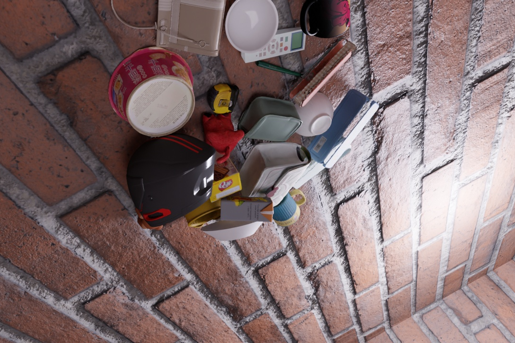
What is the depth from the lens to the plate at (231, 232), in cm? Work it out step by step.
Edges: (200, 229), (257, 229)
Real size across the view ≈ 14.6 cm
Apparent size = 257 − 200 = 57 px
Focal length ≈ 440 px
Depth = focal length × real size / apparent size = 440 × 14.6 / 57 = 112.7 cm
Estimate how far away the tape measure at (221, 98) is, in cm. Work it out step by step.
Edges: (206, 96), (238, 96)
Real size across the view ≈ 6.9 cm
Apparent size = 238 − 206 = 32 px
Depth = focal length × real size / apparent size = 440 × 6.9 / 32 = 94.9 cm
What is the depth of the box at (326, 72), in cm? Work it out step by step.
Edges: (350, 41), (293, 102)
Real size across the view ≈ 19.1 cm
Apparent size = √((350 − 293)² + (102 − 41)²) = 83 px
Depth = focal length × real size / apparent size = 440 × 19.1 / 83 = 101.3 cm
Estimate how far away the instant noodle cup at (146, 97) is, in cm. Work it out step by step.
Edges: (151, 46), (151, 137)
Real size across the view ≈ 18.0 cm
Apparent size = 137 − 46 = 91 px
Depth = focal length × real size / apparent size = 440 × 18.0 / 91 = 87.0 cm
